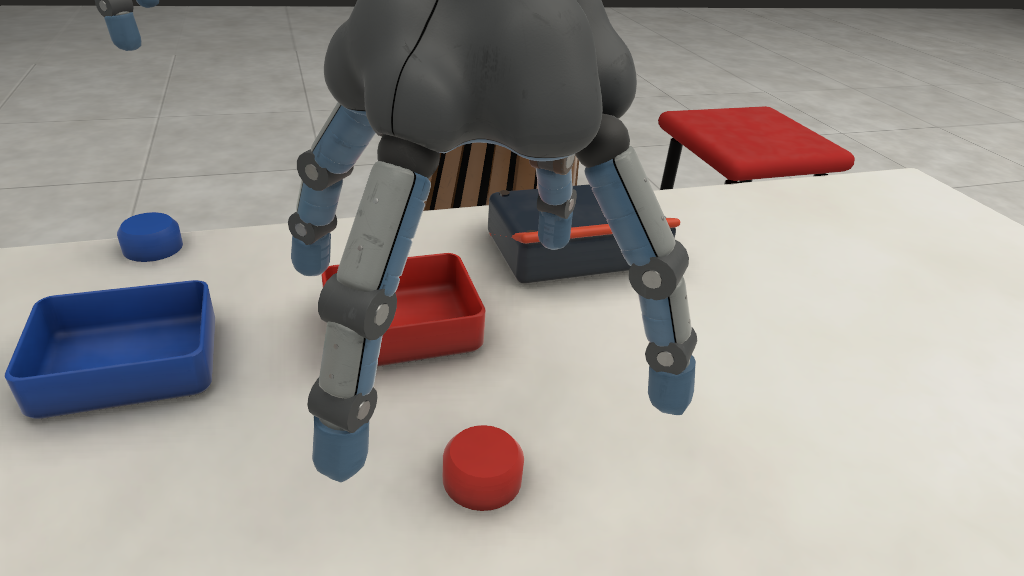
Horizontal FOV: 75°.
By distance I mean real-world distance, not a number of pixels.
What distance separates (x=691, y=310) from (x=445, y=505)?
0.926 feet

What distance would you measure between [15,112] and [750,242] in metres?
3.086

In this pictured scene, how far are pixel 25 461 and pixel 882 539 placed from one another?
501 mm

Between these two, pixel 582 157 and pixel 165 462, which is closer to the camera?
pixel 582 157

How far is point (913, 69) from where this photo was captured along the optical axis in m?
4.270

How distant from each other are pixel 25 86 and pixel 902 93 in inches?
175.33

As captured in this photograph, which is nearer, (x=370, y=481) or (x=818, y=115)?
(x=370, y=481)

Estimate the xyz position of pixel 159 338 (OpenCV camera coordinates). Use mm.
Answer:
(-255, 37, 483)

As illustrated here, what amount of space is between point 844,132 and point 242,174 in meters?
2.697

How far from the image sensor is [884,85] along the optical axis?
154.12 inches

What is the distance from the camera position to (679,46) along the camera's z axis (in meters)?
4.333

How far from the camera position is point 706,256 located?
0.641 m

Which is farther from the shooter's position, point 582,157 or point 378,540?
point 378,540

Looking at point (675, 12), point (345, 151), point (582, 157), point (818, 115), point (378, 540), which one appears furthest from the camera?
point (675, 12)

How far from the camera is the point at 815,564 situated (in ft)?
1.215

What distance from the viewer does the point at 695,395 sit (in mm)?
477

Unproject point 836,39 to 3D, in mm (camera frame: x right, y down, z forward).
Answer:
(2345, -1796, 4824)

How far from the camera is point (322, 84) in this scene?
323.0 centimetres

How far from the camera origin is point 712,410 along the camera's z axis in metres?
0.466

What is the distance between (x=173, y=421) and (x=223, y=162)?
2.257 meters

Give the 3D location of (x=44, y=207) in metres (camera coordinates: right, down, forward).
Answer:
(-1.464, -0.252, 2.091)

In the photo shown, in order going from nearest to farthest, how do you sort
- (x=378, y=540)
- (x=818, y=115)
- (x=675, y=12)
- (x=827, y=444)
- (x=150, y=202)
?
(x=378, y=540), (x=827, y=444), (x=150, y=202), (x=818, y=115), (x=675, y=12)

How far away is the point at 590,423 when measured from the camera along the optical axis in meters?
0.447
